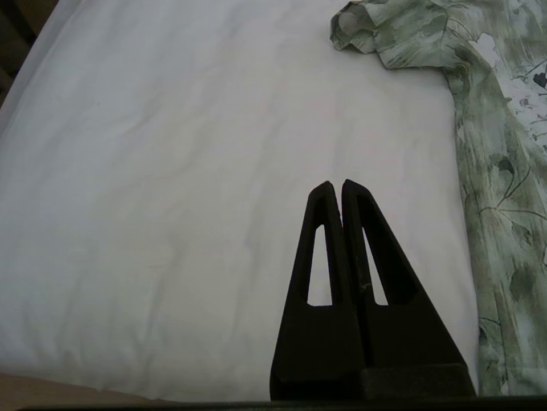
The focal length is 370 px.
What's the camera depth reading for point <187, 183>? In centimeters, please. Answer: about 34.1 cm
How far off is point <329, 200> from whoever took this picture? In centimeters, please. Answer: about 11.7 cm
Give me the depth of point <133, 262>. In centimeters, please. Answer: about 31.3 cm
Let me know the depth of point <457, 24>. In centimeters, please. Answer: about 36.5 cm
How much further from the camera does point <69, 318> appear to be than point <546, 386>? In centimeters, please. Answer: about 6.2 cm
